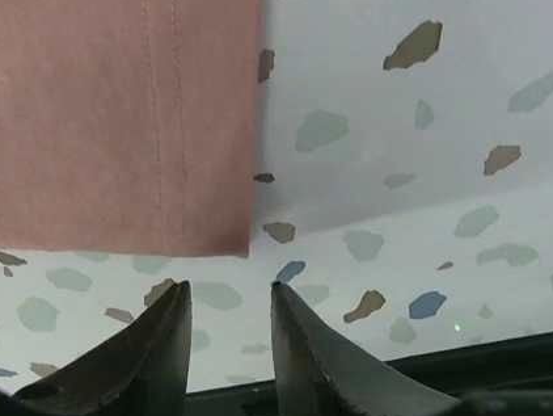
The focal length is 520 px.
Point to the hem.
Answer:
(186, 172)

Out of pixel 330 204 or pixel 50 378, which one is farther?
pixel 330 204

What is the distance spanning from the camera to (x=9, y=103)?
132mm

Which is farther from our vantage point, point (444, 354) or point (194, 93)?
point (444, 354)

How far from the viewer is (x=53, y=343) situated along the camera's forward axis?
0.653 feet

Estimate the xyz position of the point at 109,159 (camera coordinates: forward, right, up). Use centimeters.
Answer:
(14.5, -4.8, 1.4)

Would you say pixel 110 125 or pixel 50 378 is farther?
pixel 110 125

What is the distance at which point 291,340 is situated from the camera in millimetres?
101

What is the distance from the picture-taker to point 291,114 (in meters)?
0.139

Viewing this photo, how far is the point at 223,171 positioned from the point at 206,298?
5.7 centimetres

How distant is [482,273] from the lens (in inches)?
7.14

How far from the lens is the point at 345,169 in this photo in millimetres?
151

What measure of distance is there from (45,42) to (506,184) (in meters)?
0.133

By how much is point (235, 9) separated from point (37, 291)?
123 mm

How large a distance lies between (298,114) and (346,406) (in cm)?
9.2

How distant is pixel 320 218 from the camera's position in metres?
0.162

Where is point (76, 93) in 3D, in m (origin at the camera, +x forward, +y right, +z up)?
(0.132, -0.052, 0.030)

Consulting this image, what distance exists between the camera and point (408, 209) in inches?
6.36
